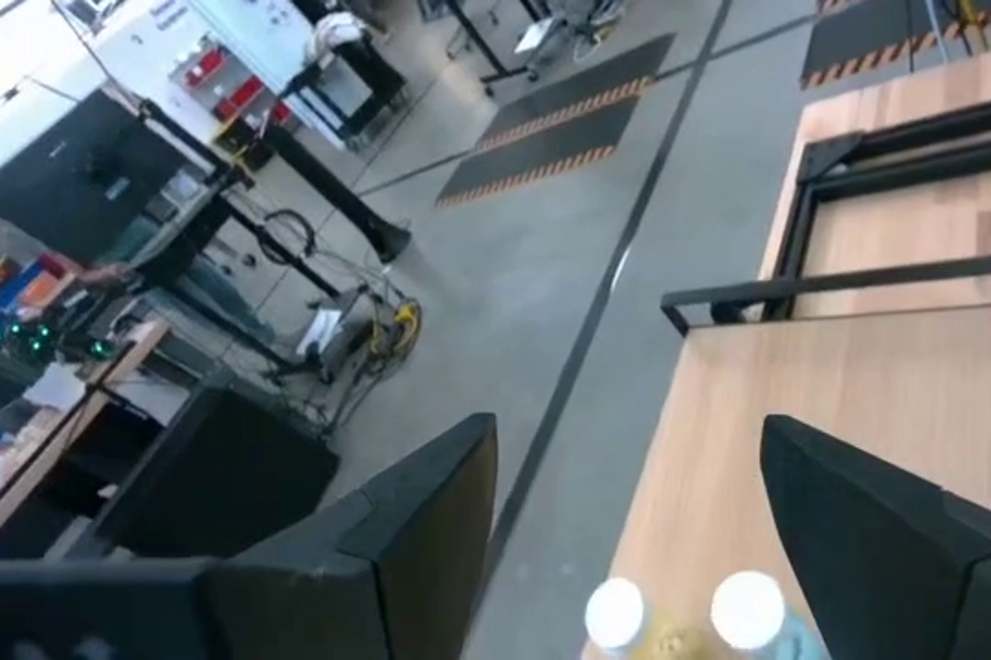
Q1. pointing at the white bottle at pixel column 758, row 624: required horizontal and vertical move
Answer in cm. Round it.
A1. 5 to the right; 10 down

Q2. How far must you still advance to be level with the white cap at pixel column 615, row 611? Answer in cm. Round it. Leave out the unit.
A2. 8

Q3. Depth estimate for the white bottle at pixel column 758, row 624, please. Answer in cm. Round it. Leave out the unit.
A3. 20

Q4. In the end effector frame, what up/down move lines me up with the white cap at pixel column 615, row 611? Answer in cm. Round it.
A4. 12 down

